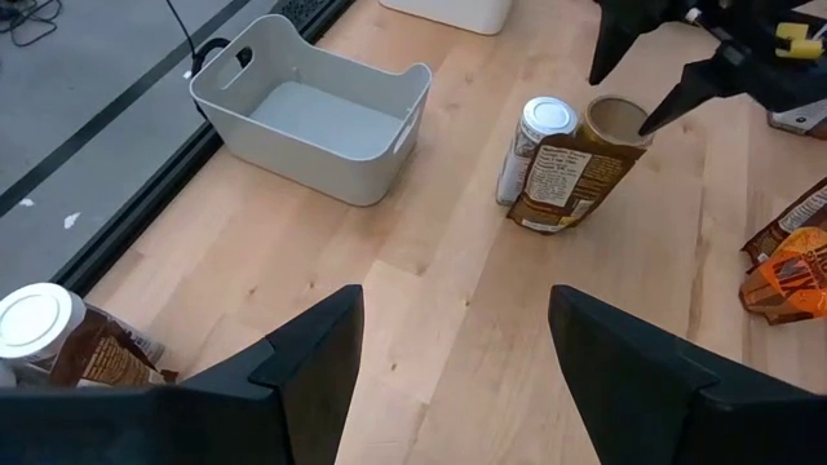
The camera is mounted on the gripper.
Straight-line distance, gripper fingertips to the brown packet @ [759, 247]? In cm, please. Just the number. -> 43.0
